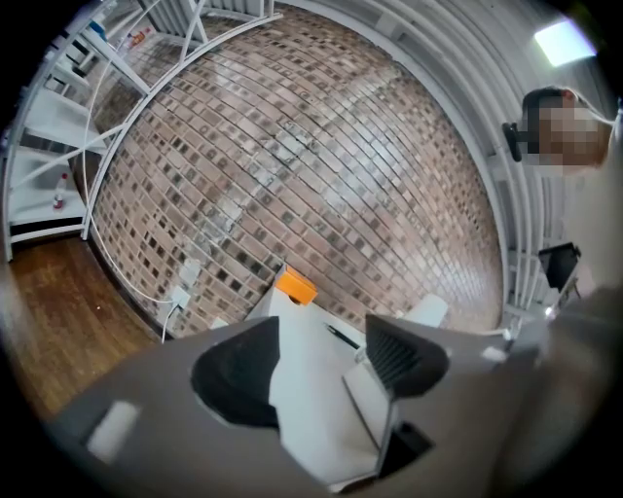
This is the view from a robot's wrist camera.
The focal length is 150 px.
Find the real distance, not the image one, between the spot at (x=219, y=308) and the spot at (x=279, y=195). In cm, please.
57.6 centimetres.
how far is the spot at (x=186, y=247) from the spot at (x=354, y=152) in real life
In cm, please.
84.8 centimetres.
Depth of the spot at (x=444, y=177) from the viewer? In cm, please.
69.3 centimetres.
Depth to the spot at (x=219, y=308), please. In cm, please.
57.3 centimetres.
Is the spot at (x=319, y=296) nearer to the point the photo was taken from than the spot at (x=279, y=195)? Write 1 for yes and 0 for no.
0
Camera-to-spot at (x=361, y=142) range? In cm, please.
57.3 centimetres.
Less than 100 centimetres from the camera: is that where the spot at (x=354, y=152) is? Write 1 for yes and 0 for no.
1
